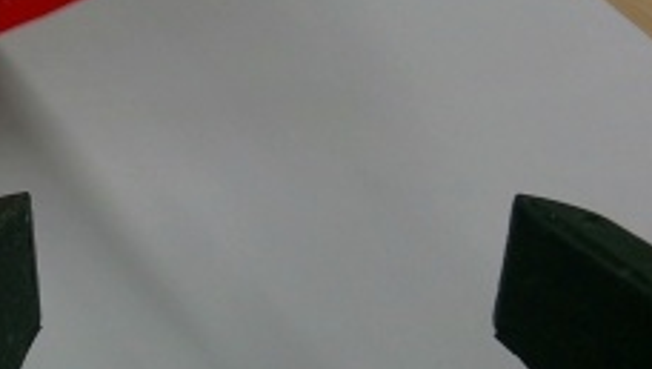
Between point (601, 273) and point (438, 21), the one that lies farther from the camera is point (438, 21).
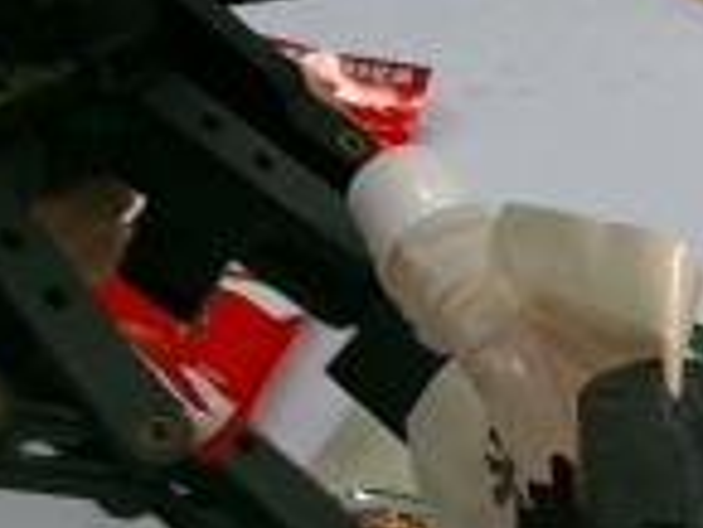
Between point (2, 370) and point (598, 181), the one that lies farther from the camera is point (598, 181).
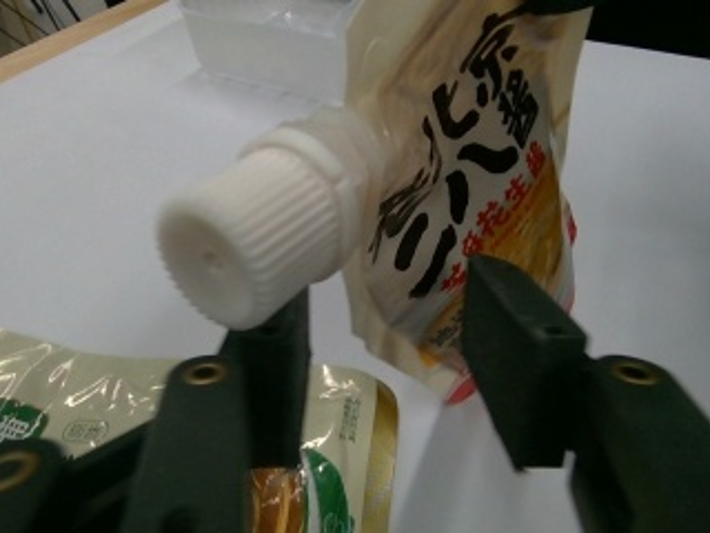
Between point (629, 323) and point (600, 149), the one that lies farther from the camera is point (600, 149).
